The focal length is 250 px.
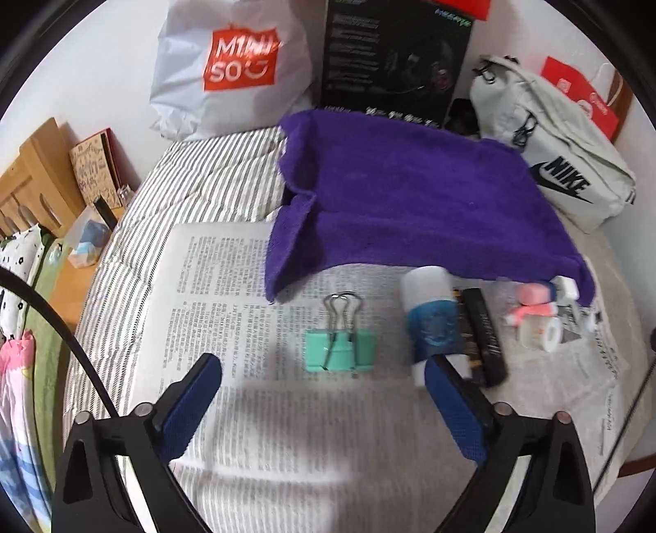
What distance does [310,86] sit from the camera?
0.289m

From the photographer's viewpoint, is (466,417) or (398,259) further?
(398,259)

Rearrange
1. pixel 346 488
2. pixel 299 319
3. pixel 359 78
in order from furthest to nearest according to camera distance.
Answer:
1. pixel 359 78
2. pixel 299 319
3. pixel 346 488

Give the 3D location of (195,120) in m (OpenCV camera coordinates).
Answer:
(-0.173, -0.222, 0.253)

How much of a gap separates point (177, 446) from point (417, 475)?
0.133 metres

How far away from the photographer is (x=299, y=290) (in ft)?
0.582

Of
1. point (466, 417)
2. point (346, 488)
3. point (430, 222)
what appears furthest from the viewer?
point (430, 222)

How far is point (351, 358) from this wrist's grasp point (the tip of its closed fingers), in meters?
0.024

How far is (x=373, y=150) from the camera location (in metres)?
0.274

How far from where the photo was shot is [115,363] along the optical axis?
0.445 ft

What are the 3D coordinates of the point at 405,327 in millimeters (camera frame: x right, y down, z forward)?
(57, 30, 168)

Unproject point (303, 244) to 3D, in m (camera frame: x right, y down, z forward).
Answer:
(-0.013, -0.026, 0.162)

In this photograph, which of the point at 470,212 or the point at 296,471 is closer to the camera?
the point at 296,471

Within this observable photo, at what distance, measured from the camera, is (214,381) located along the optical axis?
99mm

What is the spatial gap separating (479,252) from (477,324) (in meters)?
0.056

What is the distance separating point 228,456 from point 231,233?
167mm

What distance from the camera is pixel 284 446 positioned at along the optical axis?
0.121 m

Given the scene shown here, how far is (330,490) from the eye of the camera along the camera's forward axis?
107 millimetres

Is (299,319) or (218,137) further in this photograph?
(218,137)

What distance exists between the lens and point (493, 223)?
22.7 cm

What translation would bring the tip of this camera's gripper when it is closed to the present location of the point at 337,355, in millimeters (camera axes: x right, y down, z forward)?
(8, 7, 14)

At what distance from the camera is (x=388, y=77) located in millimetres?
265

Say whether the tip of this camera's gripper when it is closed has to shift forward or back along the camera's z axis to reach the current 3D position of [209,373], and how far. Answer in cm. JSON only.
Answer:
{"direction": "back", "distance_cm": 3.7}

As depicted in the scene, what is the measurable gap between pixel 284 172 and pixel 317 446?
0.197m

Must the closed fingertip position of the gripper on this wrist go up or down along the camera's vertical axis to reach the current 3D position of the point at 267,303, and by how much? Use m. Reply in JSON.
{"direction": "up", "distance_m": 0.022}

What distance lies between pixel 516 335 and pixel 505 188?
227 millimetres

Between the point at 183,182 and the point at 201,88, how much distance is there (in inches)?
4.99
